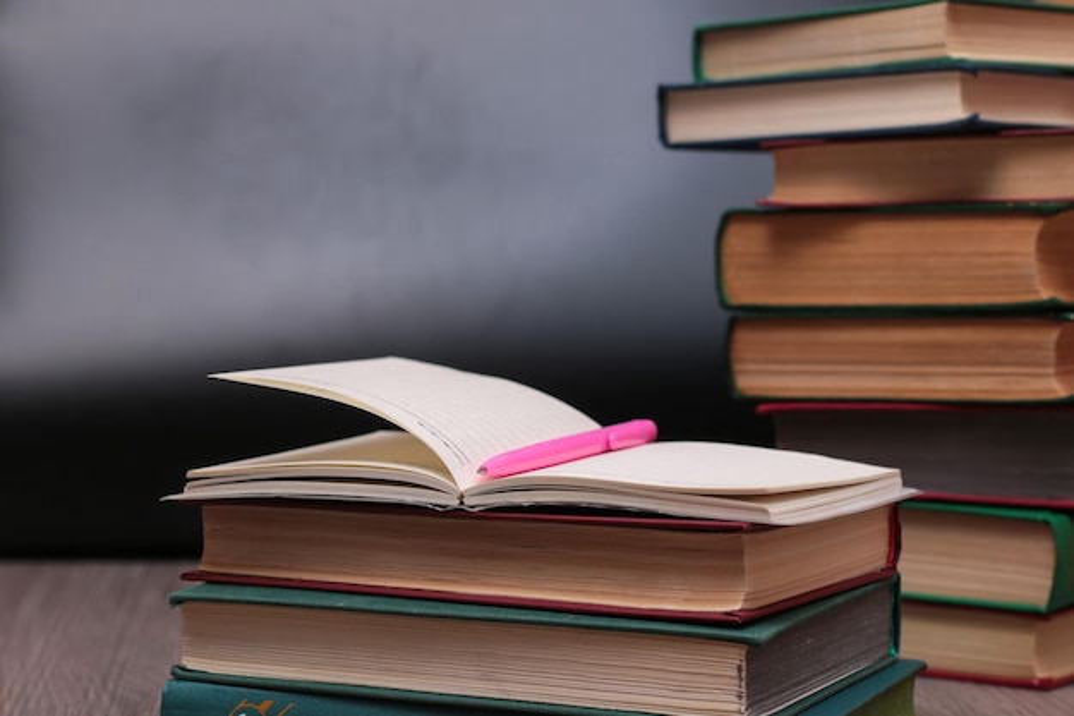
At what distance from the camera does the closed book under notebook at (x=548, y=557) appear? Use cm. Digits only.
97.1

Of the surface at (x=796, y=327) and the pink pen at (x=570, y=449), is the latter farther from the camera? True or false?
False

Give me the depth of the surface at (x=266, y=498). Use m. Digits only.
1.015

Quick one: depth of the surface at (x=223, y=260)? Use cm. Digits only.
152.1

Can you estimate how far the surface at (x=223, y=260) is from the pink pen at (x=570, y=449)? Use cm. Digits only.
54.3

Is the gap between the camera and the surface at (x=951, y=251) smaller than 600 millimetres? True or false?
False

